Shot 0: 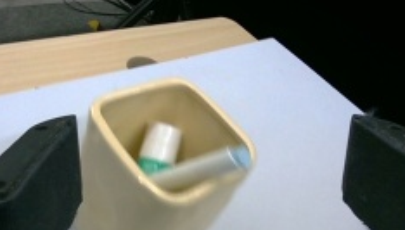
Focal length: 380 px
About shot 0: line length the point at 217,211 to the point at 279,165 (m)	0.179
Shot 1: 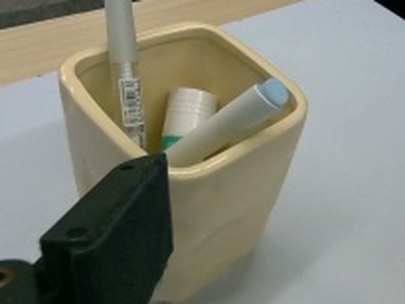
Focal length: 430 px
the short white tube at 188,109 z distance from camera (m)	0.222
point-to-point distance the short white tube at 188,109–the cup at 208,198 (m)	0.071
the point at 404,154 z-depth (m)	0.331
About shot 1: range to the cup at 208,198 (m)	0.164
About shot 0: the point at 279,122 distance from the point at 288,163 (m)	0.065
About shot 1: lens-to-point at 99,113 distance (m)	0.167
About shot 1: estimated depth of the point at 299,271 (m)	0.254
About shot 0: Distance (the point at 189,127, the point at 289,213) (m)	0.158
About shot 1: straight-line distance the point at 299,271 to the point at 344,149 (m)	0.119
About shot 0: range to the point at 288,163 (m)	0.413
